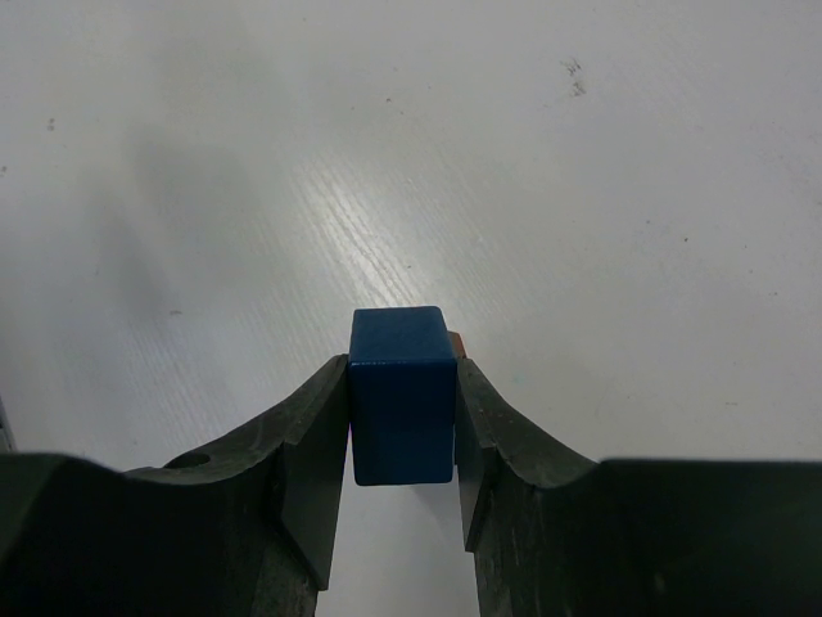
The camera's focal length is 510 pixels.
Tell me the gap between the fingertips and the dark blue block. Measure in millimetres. 14
